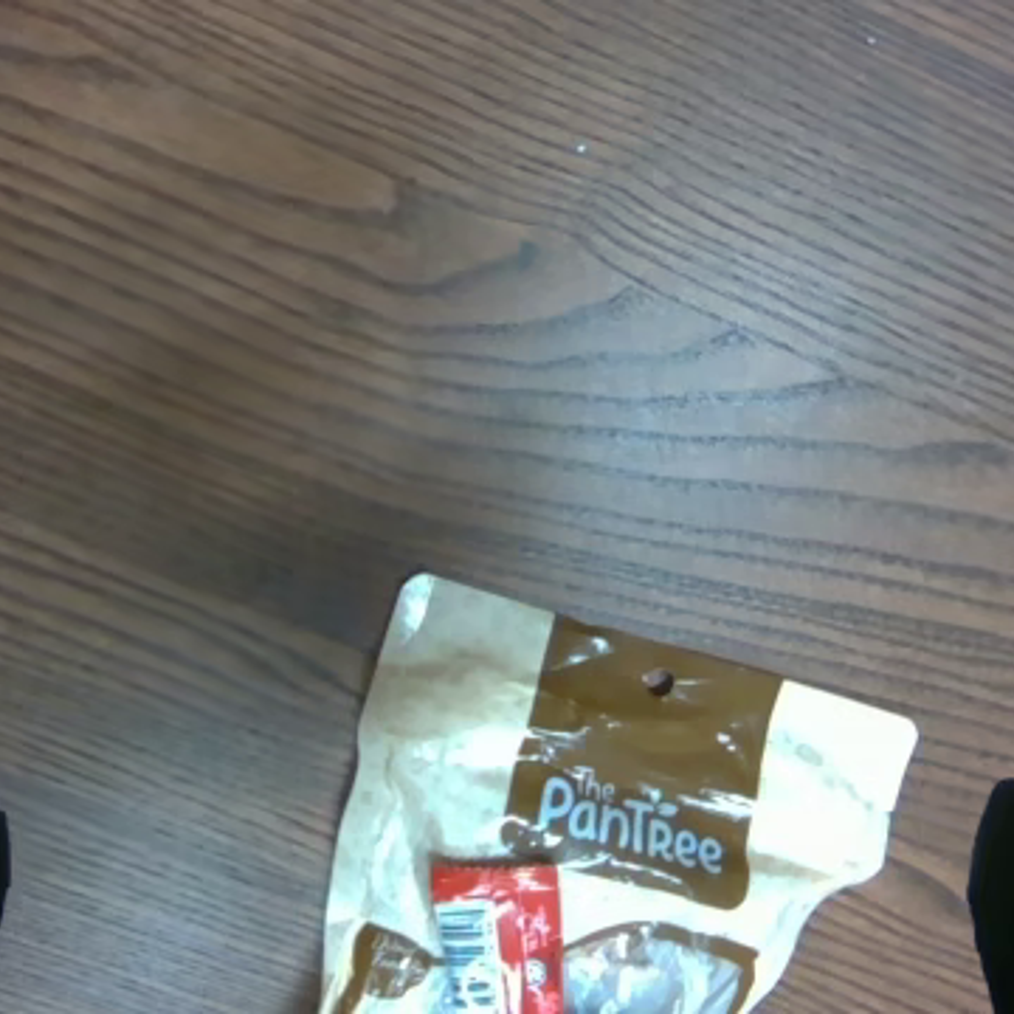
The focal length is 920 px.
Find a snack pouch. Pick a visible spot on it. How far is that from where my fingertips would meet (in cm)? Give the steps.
Where the fingertips would meet: pixel (467, 833), depth ≈ 9.5 cm
Snack pouch: pixel (601, 773), depth ≈ 25.0 cm
Forward = object depth − fingertip depth = 25.0 − 9.5 = 15.5 cm
Right of the fingertips ≈ 3.5 cm
Down from the fingertips ≈ 3.8 cm
Total distance = √(forward² + right² + down²) = √(15.5² + 3.5² + 3.8²) = 16.3 cm
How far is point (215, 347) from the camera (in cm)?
24.4
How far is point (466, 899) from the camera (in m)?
0.240
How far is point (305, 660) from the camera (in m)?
0.259
